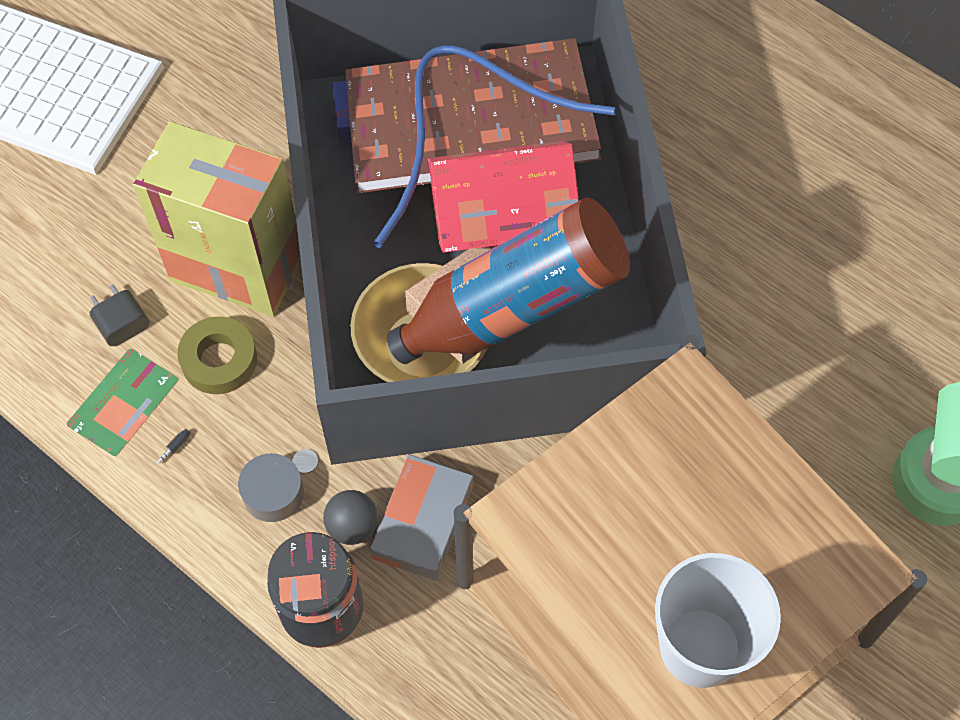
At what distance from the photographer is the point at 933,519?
1194mm

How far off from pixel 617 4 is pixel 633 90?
0.091 metres

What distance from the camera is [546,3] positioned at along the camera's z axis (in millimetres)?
1348

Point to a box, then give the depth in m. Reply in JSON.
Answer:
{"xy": [500, 192], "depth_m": 1.185}

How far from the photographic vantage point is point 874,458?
1231mm

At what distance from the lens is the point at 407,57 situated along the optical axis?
1.389 m

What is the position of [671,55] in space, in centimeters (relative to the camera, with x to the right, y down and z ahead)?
(18.2, -28.9, 141.2)

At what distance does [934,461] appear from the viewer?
3.665 feet

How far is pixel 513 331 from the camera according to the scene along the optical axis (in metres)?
1.131

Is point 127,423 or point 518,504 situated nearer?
point 518,504

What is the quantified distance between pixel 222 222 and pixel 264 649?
0.865m

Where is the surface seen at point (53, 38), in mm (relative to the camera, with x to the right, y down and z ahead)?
(-402, -303, 1402)

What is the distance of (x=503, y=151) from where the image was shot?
3.928ft

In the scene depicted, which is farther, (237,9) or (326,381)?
(237,9)

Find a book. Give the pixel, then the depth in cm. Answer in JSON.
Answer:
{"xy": [465, 110], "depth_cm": 128.9}

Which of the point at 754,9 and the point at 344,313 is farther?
the point at 754,9

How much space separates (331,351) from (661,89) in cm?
40.5

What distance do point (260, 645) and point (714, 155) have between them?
90.6 cm

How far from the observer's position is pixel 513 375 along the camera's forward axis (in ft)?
3.714
